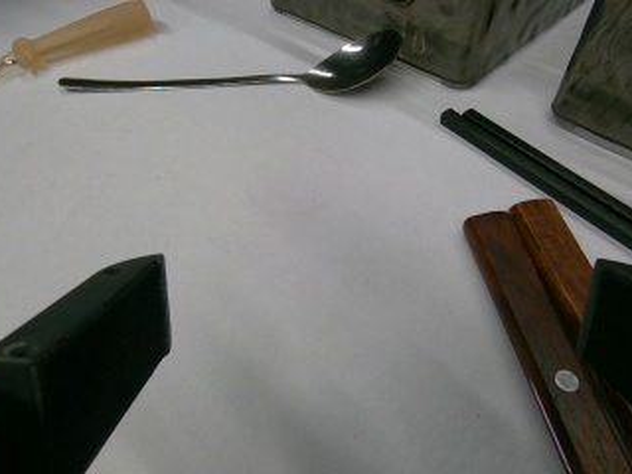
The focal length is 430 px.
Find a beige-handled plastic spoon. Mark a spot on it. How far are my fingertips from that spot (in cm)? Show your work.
Where the fingertips would meet: pixel (363, 262), depth ≈ 11.2 cm
Beige-handled plastic spoon: pixel (119, 24), depth ≈ 25.2 cm
Ahead = object depth - fingertip depth = 25.2 - 11.2 = 14.0 cm
Right of the fingertips ≈ -13.3 cm
Down from the fingertips ≈ -13.2 cm
Straight-line distance = √(ahead² + right² + down²) = √(14.0² + (-13.3)² + (-13.2)²) = 23.4 cm
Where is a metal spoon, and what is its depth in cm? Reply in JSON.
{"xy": [352, 66], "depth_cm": 20.3}
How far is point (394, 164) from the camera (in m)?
0.178
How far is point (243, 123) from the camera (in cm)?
20.2
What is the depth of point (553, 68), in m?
0.213
